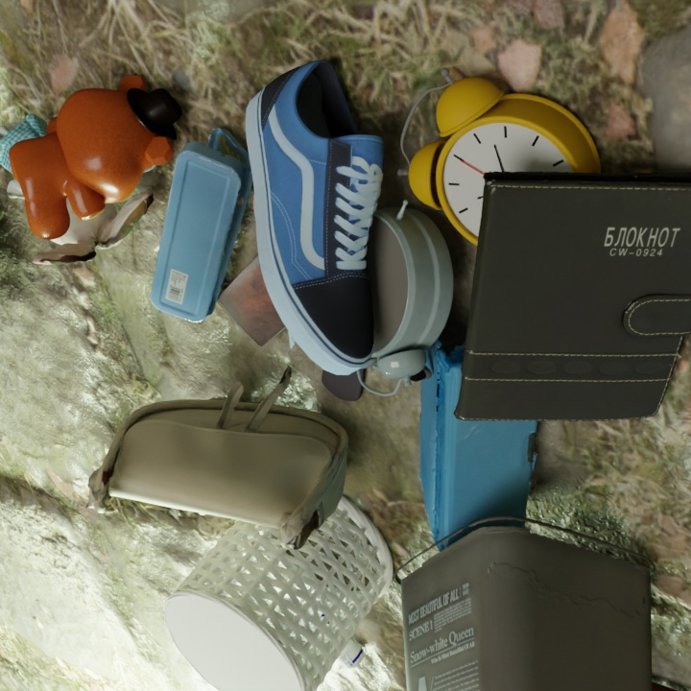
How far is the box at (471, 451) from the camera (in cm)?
79.6
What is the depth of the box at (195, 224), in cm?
83.5
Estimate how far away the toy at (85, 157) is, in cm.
79.0
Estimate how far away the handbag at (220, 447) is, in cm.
85.2
